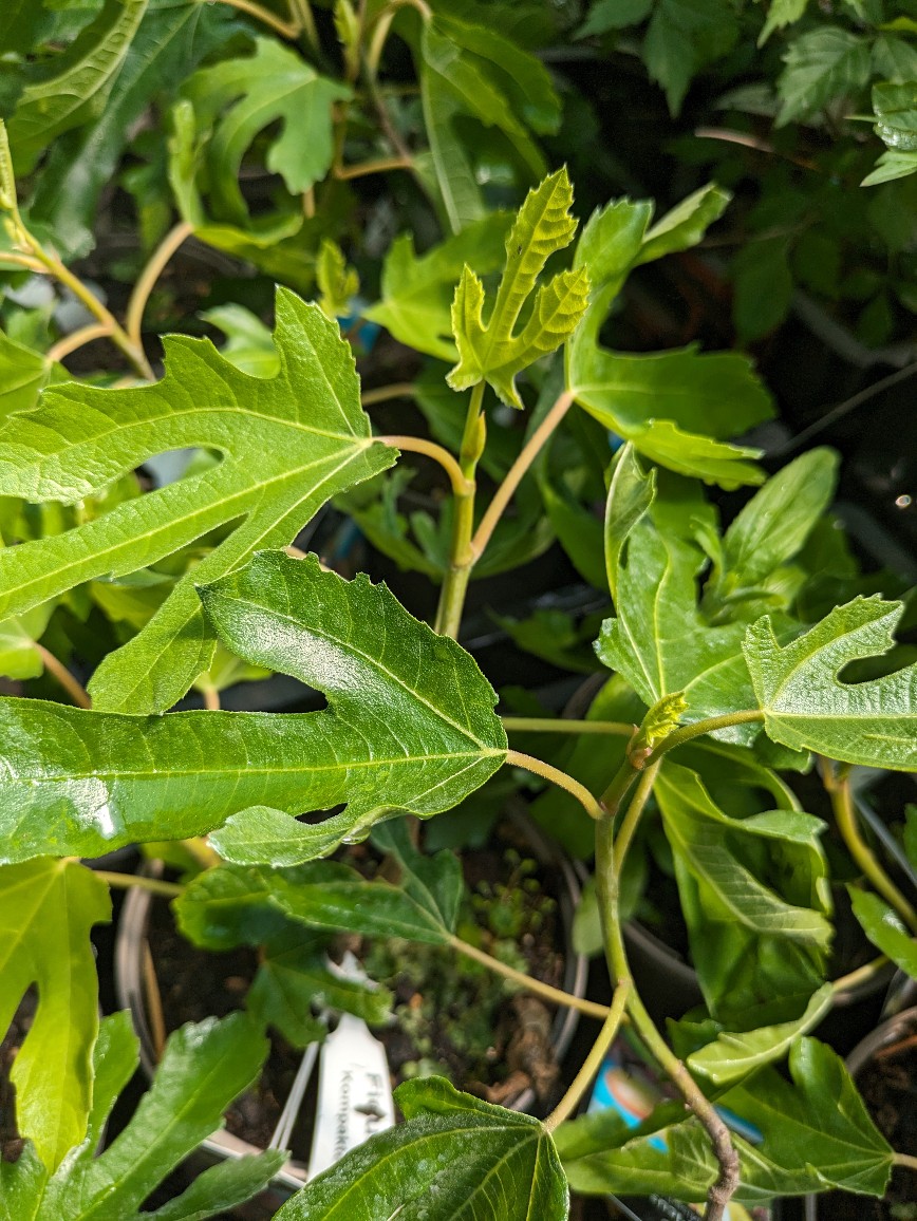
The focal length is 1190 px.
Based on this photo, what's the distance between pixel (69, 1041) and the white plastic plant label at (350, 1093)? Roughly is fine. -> 120 mm
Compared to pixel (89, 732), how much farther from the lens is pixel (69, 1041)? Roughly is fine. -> 78 mm
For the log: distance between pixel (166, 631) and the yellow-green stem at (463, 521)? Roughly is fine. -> 90 mm
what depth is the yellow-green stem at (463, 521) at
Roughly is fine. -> 341 mm
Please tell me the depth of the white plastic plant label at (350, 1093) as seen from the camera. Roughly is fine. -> 429 mm
